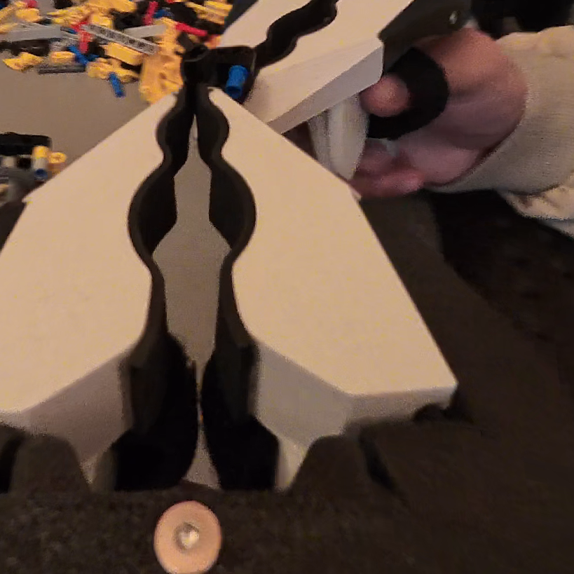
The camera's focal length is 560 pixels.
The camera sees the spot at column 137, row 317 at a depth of 0.076m.
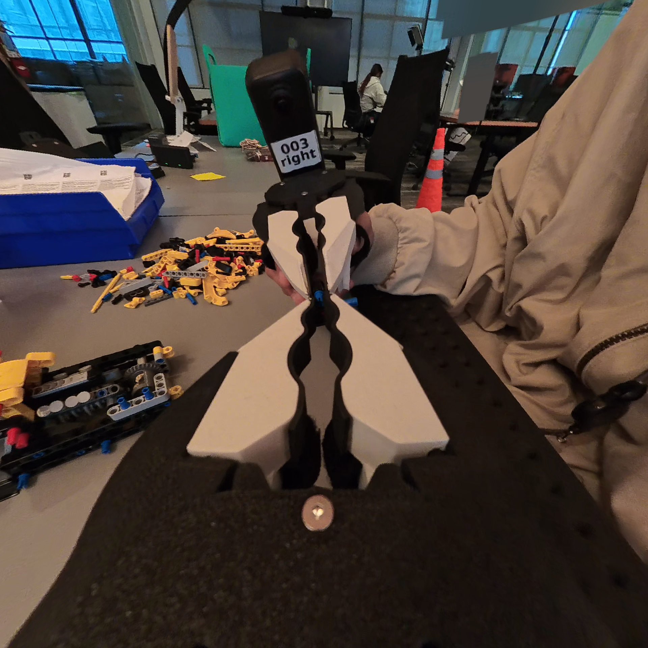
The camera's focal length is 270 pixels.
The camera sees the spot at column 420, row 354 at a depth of 0.262m.
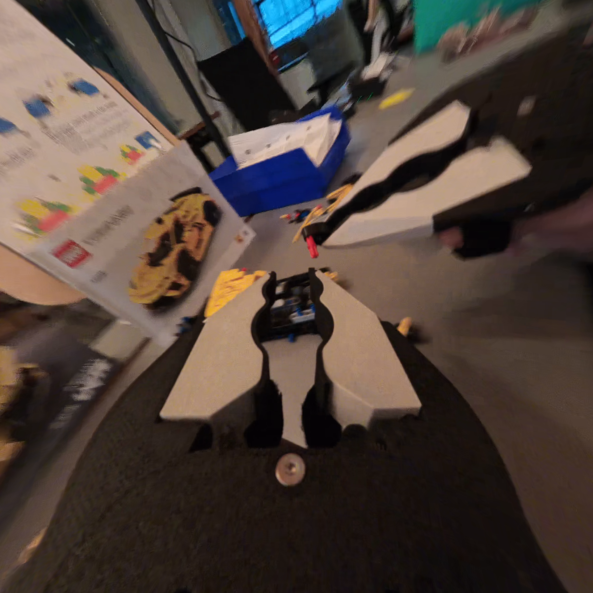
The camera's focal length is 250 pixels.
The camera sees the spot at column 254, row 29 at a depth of 3.233m.
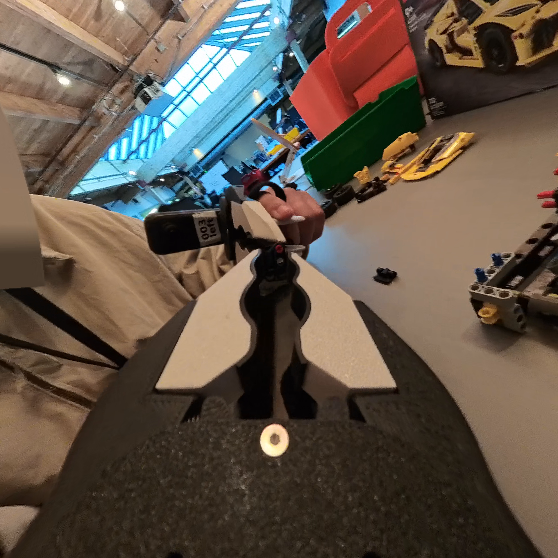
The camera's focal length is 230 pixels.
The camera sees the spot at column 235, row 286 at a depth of 0.103m.
